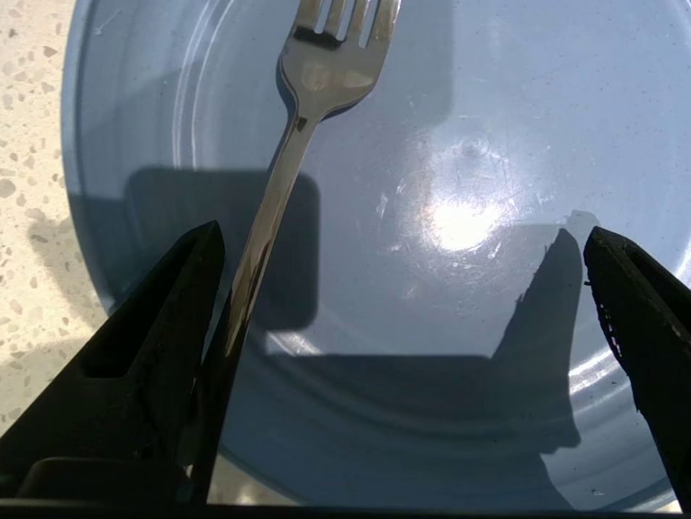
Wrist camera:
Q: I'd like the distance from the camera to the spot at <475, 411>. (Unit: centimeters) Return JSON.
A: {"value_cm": 13}
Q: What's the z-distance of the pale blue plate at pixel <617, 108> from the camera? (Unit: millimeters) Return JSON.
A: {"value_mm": 127}
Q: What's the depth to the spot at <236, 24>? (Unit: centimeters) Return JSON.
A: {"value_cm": 12}
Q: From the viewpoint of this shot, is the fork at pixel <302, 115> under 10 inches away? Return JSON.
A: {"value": true}
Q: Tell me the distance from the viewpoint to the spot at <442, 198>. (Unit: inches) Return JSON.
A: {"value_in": 5}
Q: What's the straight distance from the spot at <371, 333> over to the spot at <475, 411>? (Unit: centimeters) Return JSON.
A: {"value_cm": 4}
